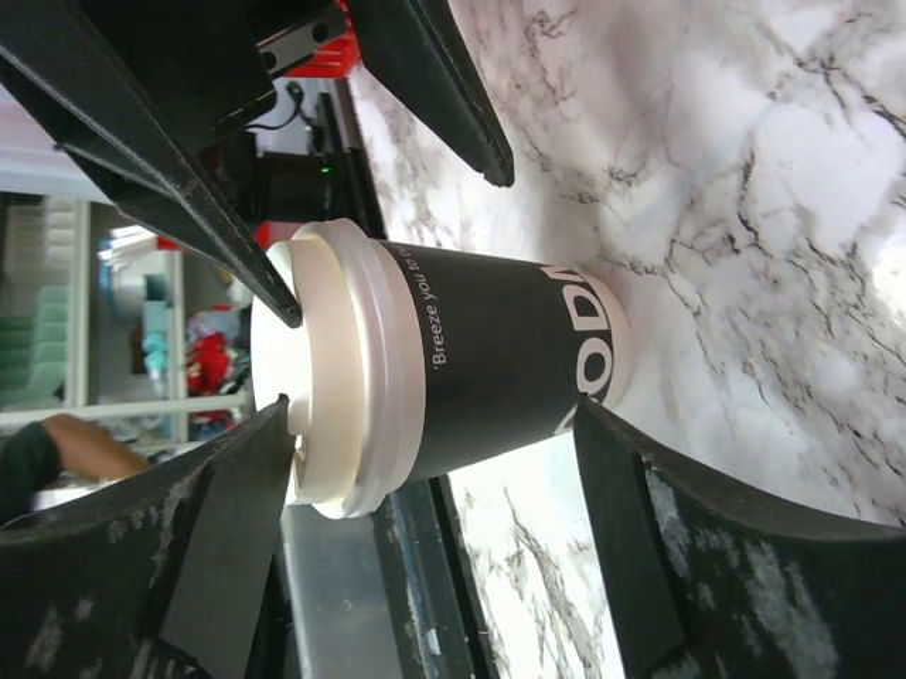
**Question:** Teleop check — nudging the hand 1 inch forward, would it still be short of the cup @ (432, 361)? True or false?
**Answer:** false

